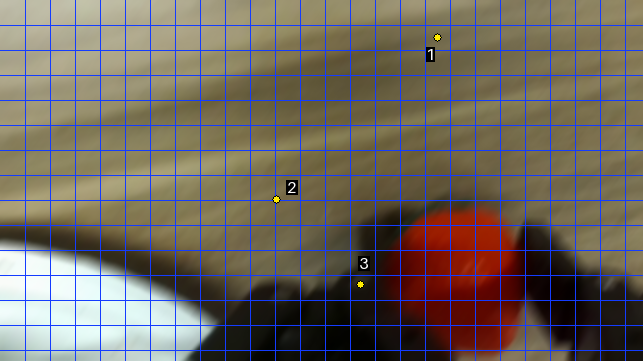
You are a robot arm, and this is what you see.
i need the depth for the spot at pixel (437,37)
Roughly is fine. around 6 inches
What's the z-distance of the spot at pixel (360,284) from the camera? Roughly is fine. around 5 inches
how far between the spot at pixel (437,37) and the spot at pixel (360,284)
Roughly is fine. around 3 inches
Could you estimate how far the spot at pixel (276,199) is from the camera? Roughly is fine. around 7 inches
